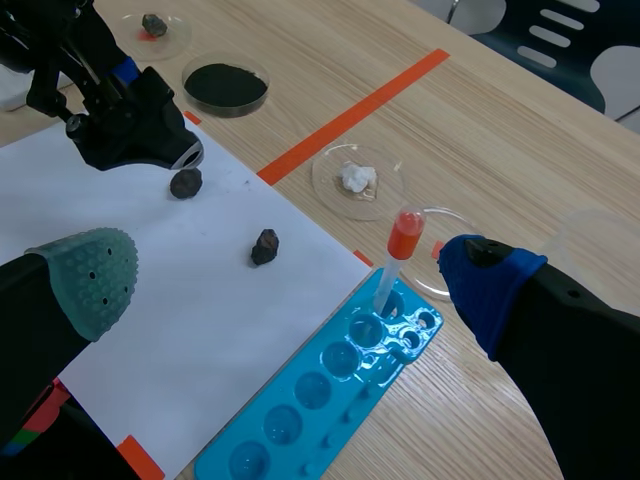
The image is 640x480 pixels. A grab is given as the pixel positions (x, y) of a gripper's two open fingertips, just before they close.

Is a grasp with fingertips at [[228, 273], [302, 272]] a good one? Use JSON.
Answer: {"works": false, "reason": "misses"}

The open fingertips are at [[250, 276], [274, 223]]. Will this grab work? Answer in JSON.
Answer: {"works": true}

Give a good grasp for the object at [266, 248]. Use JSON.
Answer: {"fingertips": [[240, 244], [289, 255]]}

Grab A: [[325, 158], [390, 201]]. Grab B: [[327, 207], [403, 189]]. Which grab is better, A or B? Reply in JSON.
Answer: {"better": "A", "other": "slips"}

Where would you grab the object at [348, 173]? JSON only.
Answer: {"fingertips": [[355, 203], [358, 164]]}

